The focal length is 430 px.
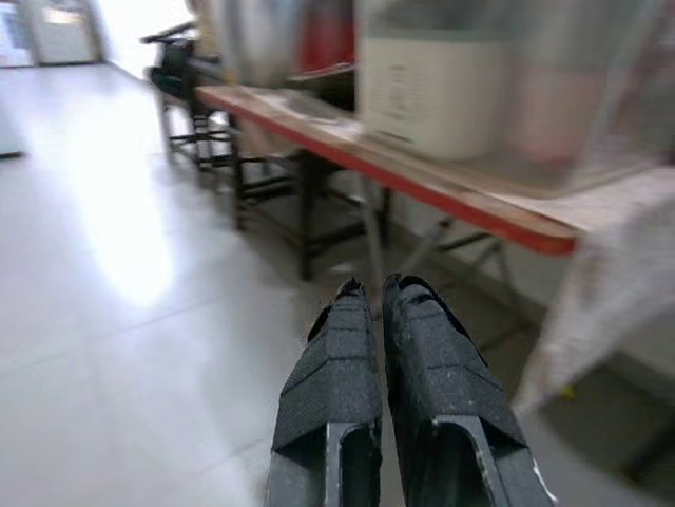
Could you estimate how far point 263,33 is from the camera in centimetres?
84.8

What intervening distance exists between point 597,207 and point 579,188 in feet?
0.09

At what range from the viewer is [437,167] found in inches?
18.92

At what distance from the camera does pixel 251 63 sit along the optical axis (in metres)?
0.89

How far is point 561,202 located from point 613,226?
49mm

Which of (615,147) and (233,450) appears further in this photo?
(233,450)

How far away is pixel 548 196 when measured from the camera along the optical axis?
40.8cm

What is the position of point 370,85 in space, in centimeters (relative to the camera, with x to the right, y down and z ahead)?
(4.0, -20.2, 53.6)

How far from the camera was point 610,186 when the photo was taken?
41.6 cm

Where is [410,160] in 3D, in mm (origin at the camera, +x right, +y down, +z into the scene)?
(84, -102, 504)

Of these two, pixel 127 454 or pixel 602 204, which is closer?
pixel 602 204

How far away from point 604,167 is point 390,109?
242 millimetres

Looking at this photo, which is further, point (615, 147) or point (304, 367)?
point (615, 147)

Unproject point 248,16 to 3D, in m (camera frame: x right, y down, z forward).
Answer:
(-0.179, -0.454, 0.843)

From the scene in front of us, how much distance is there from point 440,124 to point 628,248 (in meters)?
0.21

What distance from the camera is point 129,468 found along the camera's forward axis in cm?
93.0

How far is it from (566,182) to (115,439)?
3.487 ft

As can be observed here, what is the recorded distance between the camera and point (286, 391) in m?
0.07

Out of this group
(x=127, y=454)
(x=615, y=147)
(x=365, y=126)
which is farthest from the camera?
(x=127, y=454)

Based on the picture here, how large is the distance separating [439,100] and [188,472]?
90.9 centimetres

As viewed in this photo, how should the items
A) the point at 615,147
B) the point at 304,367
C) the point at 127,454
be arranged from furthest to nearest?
the point at 127,454 > the point at 615,147 > the point at 304,367

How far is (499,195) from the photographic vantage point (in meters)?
0.41

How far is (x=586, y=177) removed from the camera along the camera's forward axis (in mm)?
401
